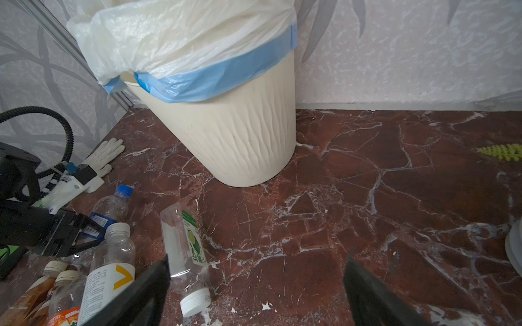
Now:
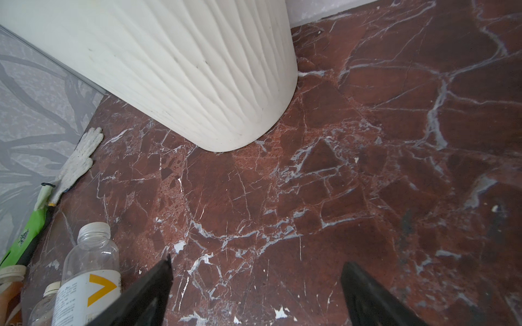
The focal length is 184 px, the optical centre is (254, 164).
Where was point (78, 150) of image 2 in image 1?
[97, 155]
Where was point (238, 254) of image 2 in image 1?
[239, 263]
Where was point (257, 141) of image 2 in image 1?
[262, 184]
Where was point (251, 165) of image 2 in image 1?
[256, 200]
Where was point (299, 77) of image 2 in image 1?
[296, 146]
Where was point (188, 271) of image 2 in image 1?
[198, 272]
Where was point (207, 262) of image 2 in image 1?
[214, 266]
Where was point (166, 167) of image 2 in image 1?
[185, 188]
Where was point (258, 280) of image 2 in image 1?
[253, 283]
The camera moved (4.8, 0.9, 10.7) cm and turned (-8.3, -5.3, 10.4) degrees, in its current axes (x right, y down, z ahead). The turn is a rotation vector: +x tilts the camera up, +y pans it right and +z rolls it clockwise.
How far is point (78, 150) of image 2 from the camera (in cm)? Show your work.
Same point in image 1: (97, 155)
Lens distortion: small
Without the rotation = (97, 155) rotated by (8.3, 5.3, -10.4) degrees = (122, 155)
Disparity in x = 122 - 78 = 44 px
Pixels from centre = 122 - 254 = -132 px
Depth = (focal length * move right - pixels from centre * move ahead) / disparity = (184 * 4.8 - (-132) * 10.7) / 44 = (883.2 - (-1412.4)) / 44 = 2295.6 / 44 = 52.2 cm
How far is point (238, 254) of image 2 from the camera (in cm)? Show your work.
Same point in image 1: (239, 263)
Lens distortion: small, but non-square pixels can throw off triangulation
Estimated depth ≈ 21.7 cm
